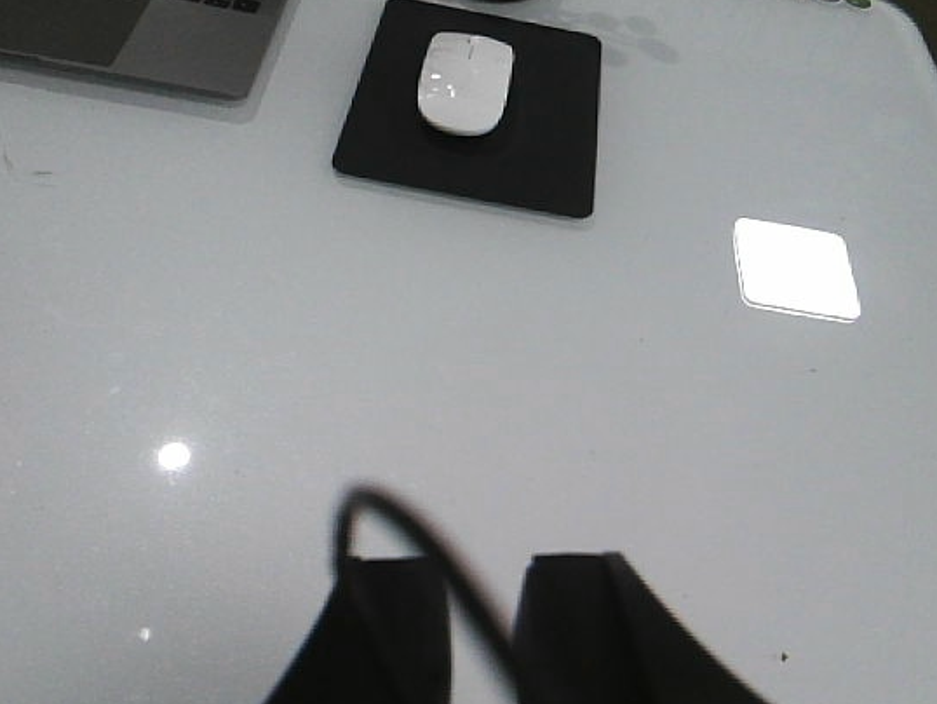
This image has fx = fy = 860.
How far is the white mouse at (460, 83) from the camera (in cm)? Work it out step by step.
Physical size ≈ 5.7 cm
Edges: (421, 76), (507, 92)
Size in pixels = √((507 - 421)² + (92 - 76)²) = 87 px
Distance = focal length · physical size / size in pixels = 860 · 5.7 / 87 = 56.3 cm
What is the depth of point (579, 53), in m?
0.640
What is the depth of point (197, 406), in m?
0.411
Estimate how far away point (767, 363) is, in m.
0.481
